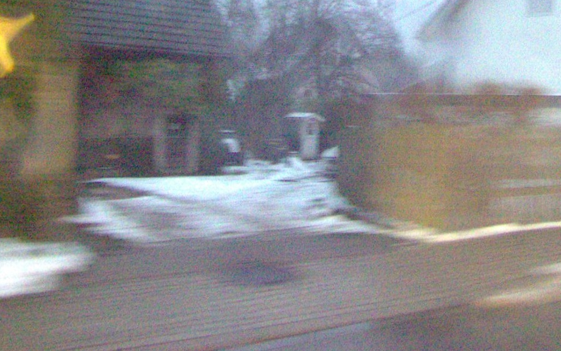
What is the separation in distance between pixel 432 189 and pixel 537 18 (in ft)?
47.1

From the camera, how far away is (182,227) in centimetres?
960

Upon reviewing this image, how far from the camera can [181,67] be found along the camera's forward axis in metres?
19.6

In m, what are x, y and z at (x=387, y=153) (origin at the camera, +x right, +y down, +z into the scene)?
(1.43, -0.28, 8.13)

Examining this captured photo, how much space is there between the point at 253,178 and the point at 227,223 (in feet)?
25.6

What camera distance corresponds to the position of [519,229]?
293 inches

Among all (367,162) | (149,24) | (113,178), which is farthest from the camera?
(149,24)

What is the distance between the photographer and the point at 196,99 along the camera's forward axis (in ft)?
66.0

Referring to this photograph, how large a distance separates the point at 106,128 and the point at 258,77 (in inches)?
378

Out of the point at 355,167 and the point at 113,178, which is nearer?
the point at 355,167

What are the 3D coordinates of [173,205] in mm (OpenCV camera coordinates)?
(-2012, 538, 12054)

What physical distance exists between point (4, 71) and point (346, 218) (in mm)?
4839

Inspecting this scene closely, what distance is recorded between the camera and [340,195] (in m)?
9.95

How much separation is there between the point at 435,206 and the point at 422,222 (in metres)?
0.25

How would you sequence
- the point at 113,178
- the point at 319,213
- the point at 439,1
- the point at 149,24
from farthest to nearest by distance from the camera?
the point at 439,1, the point at 149,24, the point at 113,178, the point at 319,213

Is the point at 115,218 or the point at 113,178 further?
the point at 113,178

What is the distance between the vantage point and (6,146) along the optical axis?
21.7ft

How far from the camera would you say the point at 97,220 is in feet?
32.5

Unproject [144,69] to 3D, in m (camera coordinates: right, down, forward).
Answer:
(-4.08, -3.07, 18.78)

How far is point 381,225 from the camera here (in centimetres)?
799

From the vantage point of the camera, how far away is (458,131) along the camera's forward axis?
700cm

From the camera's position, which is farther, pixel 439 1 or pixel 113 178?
pixel 439 1

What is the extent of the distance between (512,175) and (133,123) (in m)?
14.1
